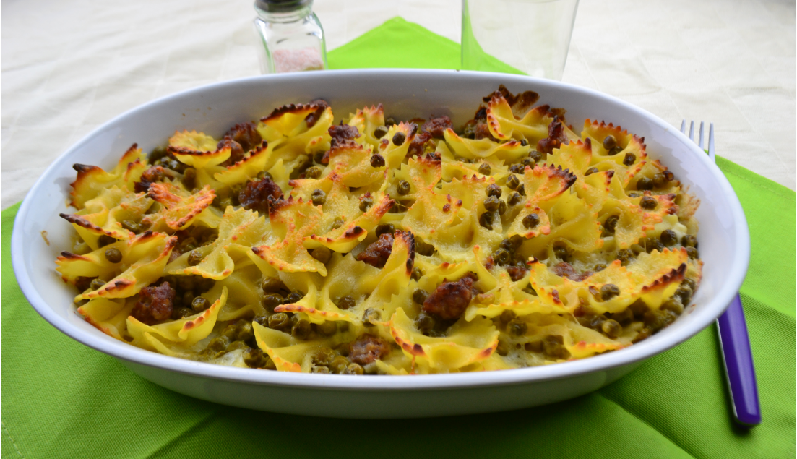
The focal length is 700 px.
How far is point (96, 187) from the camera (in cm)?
35.7
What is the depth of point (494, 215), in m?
0.337
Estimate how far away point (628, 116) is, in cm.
37.5
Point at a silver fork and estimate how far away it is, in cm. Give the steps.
Position in the image: (733, 335)
Endpoints: (693, 122), (750, 426)
Span in the image = sqrt((750 - 693)**2 + (426 - 122)**2) = 309 px
Physical span ~ 13.8 cm
Distance = focal length * physical span / span in the image = 700 * 13.8 / 309 = 31.3 cm
